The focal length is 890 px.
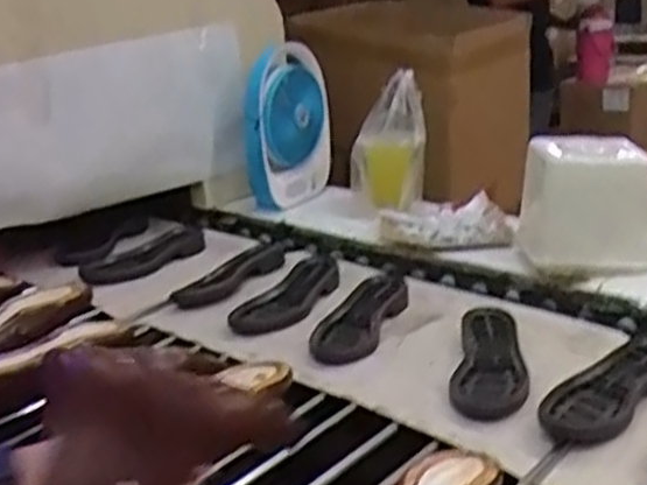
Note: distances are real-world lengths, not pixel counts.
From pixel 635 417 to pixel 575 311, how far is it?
1.008 feet

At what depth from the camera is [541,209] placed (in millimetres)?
1280

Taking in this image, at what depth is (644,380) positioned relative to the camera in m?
1.015

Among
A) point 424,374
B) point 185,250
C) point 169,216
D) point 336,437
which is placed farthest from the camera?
point 169,216

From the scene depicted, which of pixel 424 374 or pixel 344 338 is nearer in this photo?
pixel 424 374

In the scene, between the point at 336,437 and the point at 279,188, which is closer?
the point at 336,437

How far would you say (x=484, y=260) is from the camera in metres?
1.431

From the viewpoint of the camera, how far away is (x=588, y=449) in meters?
0.926

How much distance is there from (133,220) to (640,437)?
111.0cm

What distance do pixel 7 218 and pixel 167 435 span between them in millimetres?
933

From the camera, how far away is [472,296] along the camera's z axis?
135.1cm

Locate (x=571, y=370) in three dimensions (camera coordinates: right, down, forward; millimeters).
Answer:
(297, 153, 1060)

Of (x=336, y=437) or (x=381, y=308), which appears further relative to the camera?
(x=381, y=308)

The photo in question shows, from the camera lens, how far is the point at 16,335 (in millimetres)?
1250

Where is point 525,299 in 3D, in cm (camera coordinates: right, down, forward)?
(30.2, 8.5, 133.0)

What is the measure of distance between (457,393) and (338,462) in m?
0.180

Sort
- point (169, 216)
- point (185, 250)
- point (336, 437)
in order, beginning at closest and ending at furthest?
1. point (336, 437)
2. point (185, 250)
3. point (169, 216)

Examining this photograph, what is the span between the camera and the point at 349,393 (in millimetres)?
1084

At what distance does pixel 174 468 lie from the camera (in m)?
0.721

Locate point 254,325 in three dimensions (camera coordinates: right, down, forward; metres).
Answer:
(-0.102, 0.124, 1.312)

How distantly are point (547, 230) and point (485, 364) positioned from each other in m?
0.287

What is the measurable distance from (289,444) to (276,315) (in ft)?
1.233

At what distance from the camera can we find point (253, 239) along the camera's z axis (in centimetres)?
165.9
